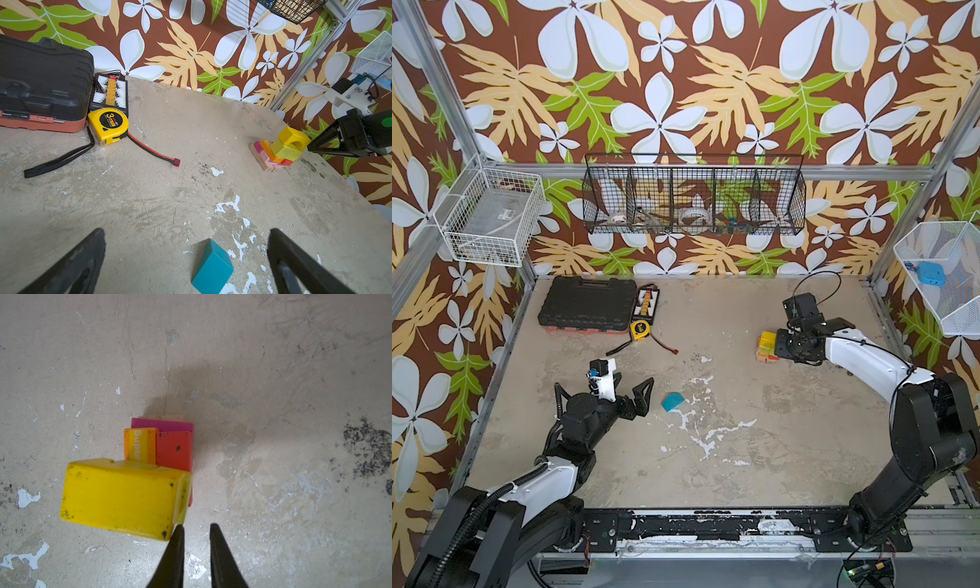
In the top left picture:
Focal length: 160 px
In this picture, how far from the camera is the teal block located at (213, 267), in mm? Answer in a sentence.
From where the picture was taken, the teal block located at (213, 267) is about 188 millimeters away.

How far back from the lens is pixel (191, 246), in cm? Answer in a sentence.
Pixel (191, 246) sits 21.4 centimeters from the camera.

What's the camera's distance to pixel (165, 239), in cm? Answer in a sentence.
In this image, the depth of pixel (165, 239) is roughly 20.6 centimeters.

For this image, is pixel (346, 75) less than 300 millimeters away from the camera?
no

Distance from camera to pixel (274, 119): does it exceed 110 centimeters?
no

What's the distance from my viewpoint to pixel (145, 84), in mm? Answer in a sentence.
Pixel (145, 84) sits 457 millimeters from the camera.

